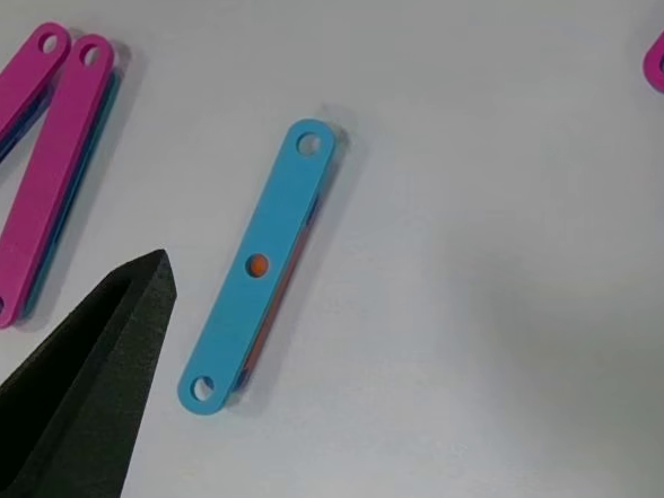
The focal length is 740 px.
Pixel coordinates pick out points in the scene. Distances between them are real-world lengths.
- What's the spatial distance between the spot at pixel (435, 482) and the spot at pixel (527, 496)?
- around 3.3 cm
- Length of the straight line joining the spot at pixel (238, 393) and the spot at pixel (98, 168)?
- around 11.6 cm
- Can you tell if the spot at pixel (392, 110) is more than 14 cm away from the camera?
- yep
